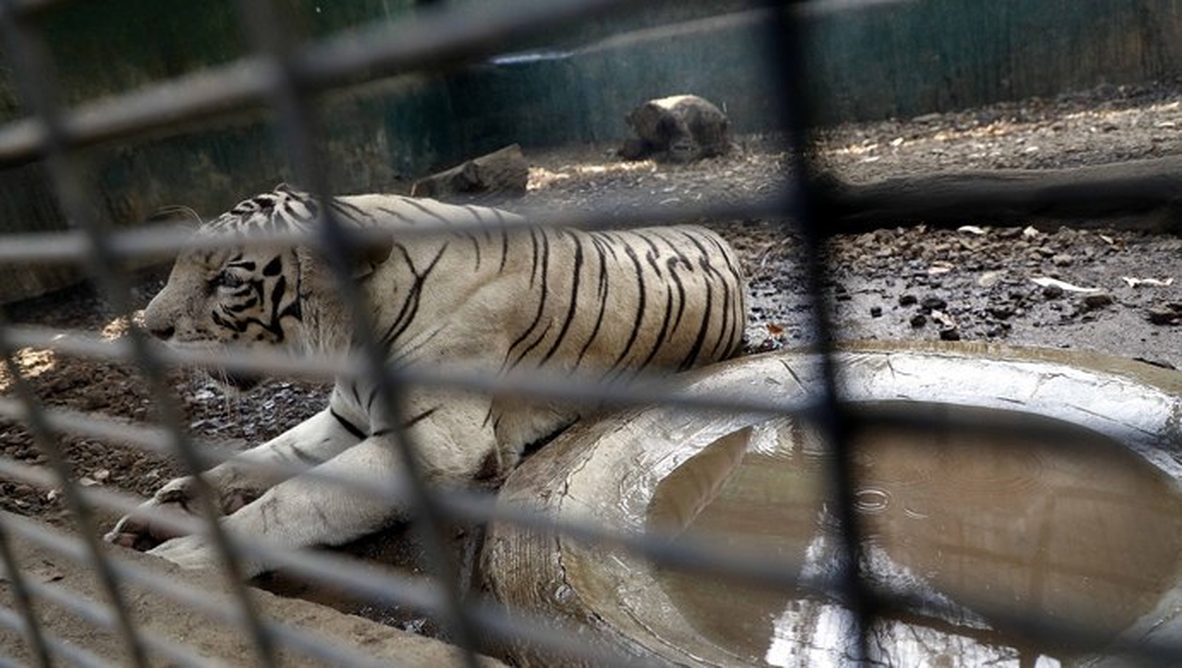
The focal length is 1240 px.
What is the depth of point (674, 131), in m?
5.39
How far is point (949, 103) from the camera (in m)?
5.99
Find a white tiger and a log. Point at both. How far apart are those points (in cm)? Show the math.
White tiger: at (425, 326), depth ≈ 262.8 cm
Log: at (478, 177), depth ≈ 481.5 cm
Offset in the image plane ≈ 59.8 cm
Depth offset = 481.5 − 262.8 = 218.7 cm
Straight-line distance = √(offset in the image plane² + depth offset²) = √(59.8² + 218.7²) = 226.7 cm
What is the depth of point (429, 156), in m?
6.47
